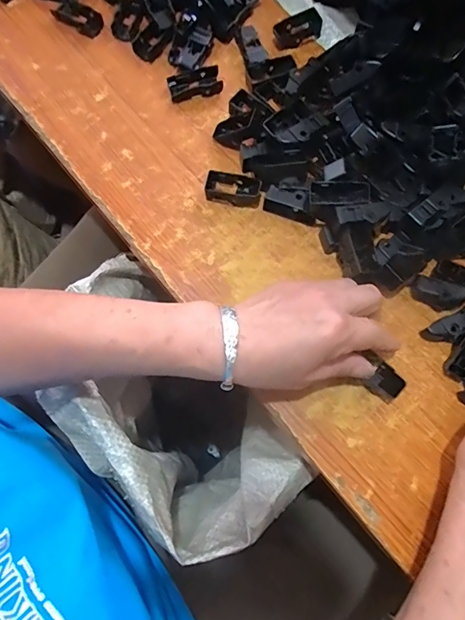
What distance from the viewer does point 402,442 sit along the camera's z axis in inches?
13.29

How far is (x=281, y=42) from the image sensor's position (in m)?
0.446

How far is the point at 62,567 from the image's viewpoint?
0.260 meters

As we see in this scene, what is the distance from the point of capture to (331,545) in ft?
1.317

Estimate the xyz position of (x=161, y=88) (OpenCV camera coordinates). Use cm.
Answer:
(-7.3, -22.7, 43.1)

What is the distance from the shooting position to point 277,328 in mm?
285

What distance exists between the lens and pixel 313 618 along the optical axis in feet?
1.277

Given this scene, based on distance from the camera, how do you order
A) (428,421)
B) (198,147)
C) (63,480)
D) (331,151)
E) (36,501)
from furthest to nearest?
(198,147) > (331,151) > (428,421) > (63,480) > (36,501)

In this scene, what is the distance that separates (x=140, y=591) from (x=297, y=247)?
0.314m

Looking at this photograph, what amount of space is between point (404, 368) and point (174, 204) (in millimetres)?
253

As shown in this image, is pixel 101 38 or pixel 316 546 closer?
pixel 316 546

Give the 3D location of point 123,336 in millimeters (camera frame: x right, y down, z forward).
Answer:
(-74, 18, 285)

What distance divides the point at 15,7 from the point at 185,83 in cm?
22.1

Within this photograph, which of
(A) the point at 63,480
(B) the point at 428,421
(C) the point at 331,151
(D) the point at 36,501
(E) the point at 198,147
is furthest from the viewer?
(E) the point at 198,147

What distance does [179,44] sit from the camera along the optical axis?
43.3 centimetres

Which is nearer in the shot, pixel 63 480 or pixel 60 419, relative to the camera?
pixel 63 480

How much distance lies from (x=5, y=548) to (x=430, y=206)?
38.3 centimetres

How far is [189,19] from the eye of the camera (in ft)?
1.407

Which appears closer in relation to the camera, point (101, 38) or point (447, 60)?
point (447, 60)

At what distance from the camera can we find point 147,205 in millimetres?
395

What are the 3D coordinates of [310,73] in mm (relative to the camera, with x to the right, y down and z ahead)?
(78, -237, 421)

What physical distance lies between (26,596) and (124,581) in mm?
90

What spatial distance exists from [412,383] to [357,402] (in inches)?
2.00
